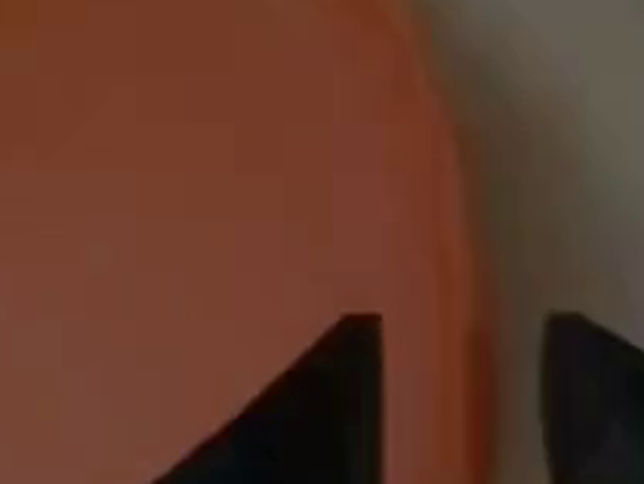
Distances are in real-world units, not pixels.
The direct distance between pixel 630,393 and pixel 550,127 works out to 104 millimeters.
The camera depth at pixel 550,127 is 180 millimeters.
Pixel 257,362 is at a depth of 166 millimeters.
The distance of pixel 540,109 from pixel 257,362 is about 69 millimeters.
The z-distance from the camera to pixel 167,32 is 178 millimeters.
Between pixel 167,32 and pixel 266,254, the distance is 45 millimeters.
